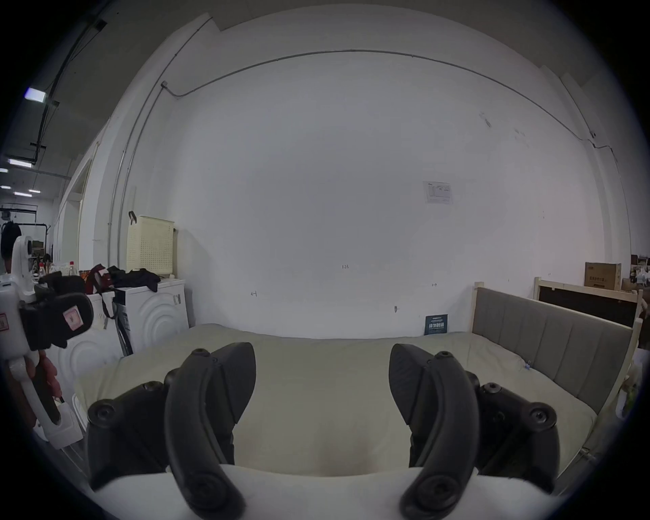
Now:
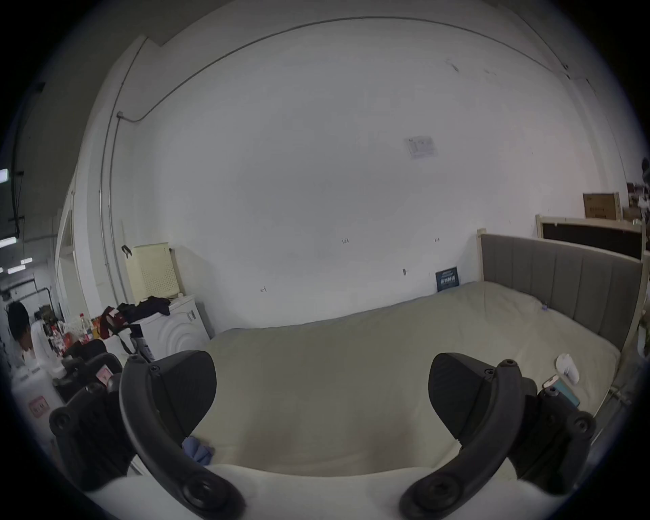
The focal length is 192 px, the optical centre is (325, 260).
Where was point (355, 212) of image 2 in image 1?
[361, 241]
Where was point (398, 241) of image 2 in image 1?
[396, 278]
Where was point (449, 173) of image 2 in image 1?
[459, 222]
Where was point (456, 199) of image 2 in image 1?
[461, 248]
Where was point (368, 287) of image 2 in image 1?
[357, 316]
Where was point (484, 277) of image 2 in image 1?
[472, 329]
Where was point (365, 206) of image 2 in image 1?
[371, 237]
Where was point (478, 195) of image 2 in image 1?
[483, 249]
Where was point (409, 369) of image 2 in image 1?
[380, 404]
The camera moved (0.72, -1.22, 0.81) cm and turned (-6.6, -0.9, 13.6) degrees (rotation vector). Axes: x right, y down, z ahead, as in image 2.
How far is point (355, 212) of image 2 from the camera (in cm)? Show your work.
In image 1: (361, 241)
Lens distortion: small
Corrected for the turn = (361, 241) rotated by (6.6, 0.9, -13.6) degrees = (357, 210)
Parallax in x = 357 − 355 = 2 px, too small to triangulate
Depth by eye ≈ 118.8 cm
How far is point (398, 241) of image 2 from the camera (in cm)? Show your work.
In image 1: (396, 278)
Lens distortion: small
Corrected for the turn = (396, 278) rotated by (6.6, 0.9, -13.6) degrees = (399, 238)
Parallax in y = 238 − 241 = -3 px, too small to triangulate
Depth by eye ≈ 118.5 cm
